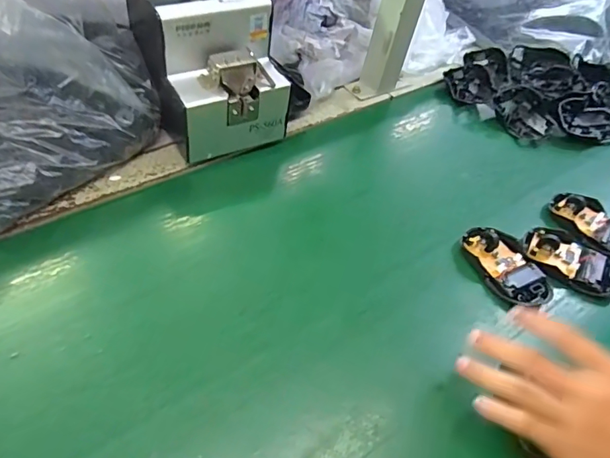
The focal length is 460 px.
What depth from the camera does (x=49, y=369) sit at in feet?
1.138

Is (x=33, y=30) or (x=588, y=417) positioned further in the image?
(x=33, y=30)

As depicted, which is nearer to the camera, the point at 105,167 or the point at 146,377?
the point at 146,377

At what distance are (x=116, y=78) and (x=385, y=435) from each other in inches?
16.26

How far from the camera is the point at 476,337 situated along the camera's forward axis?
0.374m

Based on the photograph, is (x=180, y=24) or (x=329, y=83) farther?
(x=329, y=83)

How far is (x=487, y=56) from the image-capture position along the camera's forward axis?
744 millimetres

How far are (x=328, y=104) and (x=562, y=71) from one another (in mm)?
364

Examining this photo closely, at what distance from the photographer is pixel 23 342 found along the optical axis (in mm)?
356

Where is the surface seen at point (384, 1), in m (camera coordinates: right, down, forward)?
(0.099, -0.286, 0.585)

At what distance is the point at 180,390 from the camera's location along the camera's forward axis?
1.161 ft

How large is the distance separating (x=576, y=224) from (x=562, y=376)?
0.817 ft

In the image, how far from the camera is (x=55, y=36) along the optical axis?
40.7 cm

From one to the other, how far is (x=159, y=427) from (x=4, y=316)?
0.534 feet

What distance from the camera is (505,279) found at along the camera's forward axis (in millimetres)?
459

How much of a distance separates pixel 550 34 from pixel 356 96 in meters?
0.357

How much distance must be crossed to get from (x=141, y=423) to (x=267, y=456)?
96mm

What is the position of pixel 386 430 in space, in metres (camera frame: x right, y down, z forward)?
(0.061, 0.153, 0.357)

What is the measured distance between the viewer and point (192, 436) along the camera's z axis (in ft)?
1.093

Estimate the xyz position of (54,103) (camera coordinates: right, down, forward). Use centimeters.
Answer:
(-23.9, -12.0, 42.2)

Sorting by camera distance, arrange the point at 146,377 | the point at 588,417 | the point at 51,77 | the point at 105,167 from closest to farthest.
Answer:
the point at 588,417
the point at 146,377
the point at 51,77
the point at 105,167

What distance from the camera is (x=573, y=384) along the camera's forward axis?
327 millimetres

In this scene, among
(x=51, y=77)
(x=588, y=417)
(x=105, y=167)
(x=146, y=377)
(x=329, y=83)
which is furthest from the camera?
(x=329, y=83)
